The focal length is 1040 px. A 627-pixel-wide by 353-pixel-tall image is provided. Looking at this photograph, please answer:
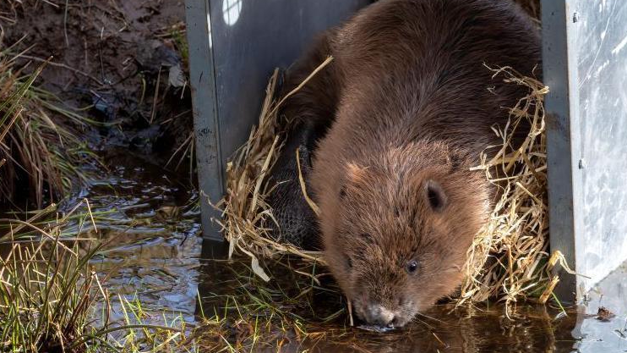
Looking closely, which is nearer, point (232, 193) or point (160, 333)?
point (160, 333)

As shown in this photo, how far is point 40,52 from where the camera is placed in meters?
6.88

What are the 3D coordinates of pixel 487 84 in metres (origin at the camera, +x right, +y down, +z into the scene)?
(0.84, -0.45, 5.04)

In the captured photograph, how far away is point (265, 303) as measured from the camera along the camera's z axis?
462 centimetres

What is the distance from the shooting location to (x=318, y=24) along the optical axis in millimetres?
6442

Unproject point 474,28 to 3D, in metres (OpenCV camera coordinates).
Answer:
(0.81, -0.75, 5.25)

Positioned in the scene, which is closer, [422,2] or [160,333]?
[160,333]

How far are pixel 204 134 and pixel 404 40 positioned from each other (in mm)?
1144

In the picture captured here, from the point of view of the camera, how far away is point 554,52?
14.2 feet

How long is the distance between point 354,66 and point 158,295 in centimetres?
163

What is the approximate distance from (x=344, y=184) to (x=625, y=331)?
133 centimetres

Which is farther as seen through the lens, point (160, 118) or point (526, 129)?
point (160, 118)

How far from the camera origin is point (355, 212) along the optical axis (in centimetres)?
448

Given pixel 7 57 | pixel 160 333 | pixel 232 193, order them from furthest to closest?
pixel 7 57 > pixel 232 193 > pixel 160 333

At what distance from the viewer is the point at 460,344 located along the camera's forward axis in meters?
4.26

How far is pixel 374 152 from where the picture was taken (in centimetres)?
472

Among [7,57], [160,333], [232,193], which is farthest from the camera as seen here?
[7,57]

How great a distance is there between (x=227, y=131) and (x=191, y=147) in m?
0.85

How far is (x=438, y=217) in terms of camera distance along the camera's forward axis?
4460 millimetres

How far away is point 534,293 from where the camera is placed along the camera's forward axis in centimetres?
462

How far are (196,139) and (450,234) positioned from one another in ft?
5.29

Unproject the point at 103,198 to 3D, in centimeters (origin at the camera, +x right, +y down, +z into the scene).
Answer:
(-119, 12, 594)

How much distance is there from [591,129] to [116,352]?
2185mm
